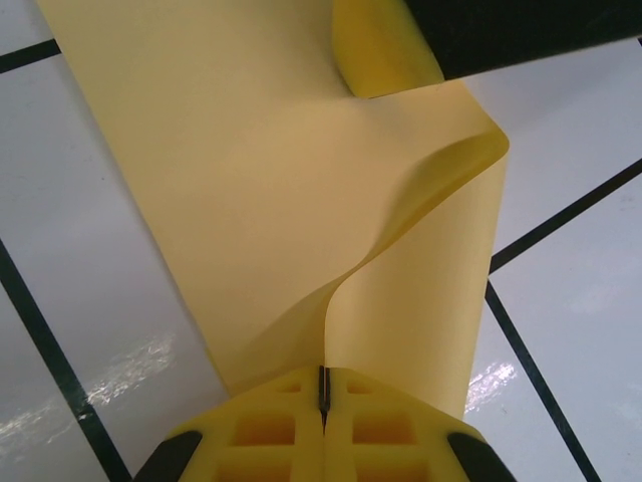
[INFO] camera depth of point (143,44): 98 millimeters
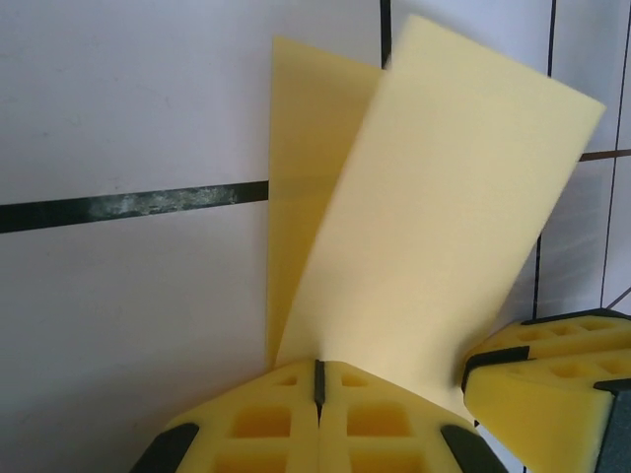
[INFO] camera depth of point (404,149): 97 millimeters
